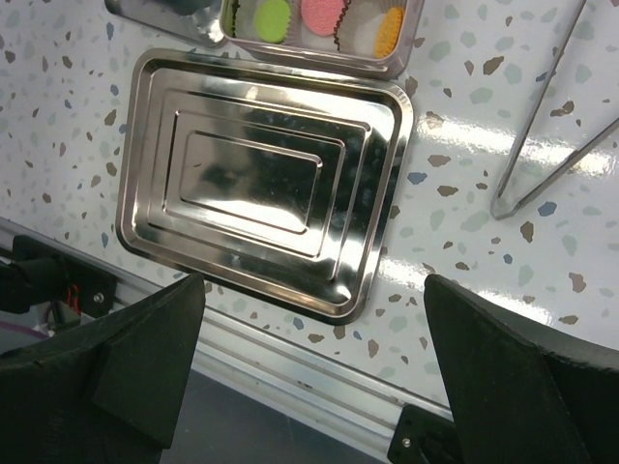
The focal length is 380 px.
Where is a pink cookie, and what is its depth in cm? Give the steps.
Location: (325, 16)
Opposite edges: (302, 18), (338, 18)
Size in the image = 338 − 302 = 36 px
Physical size ≈ 3.7 cm
Distance = focal length × physical size ÷ size in the image = 380 × 3.7 ÷ 36 = 39.1 cm
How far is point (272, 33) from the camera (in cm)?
39.5
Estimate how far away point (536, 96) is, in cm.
33.7
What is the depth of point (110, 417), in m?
0.08
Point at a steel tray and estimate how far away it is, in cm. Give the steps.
Location: (261, 168)
Opposite edges: (243, 289), (278, 66)
Size in the image = √((278 − 243)² + (289 − 66)²) = 226 px
Physical size ≈ 25.4 cm
Distance = focal length × physical size ÷ size in the image = 380 × 25.4 ÷ 226 = 42.7 cm
